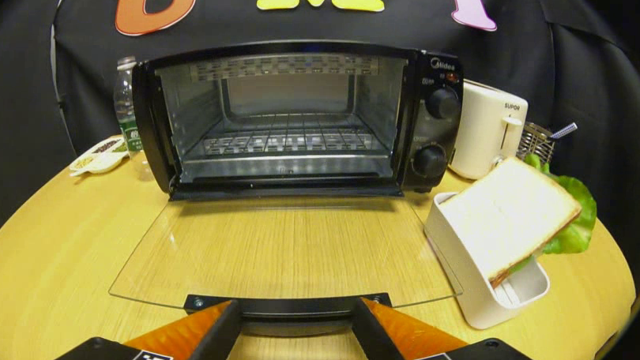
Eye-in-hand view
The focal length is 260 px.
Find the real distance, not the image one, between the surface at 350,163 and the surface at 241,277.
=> About 18.7 centimeters
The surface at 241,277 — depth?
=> About 19.0 centimeters
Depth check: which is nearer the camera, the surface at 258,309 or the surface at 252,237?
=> The surface at 258,309
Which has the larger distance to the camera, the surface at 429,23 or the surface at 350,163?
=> The surface at 429,23
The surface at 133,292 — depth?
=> About 15.8 centimeters
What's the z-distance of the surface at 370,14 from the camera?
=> About 50.1 centimeters
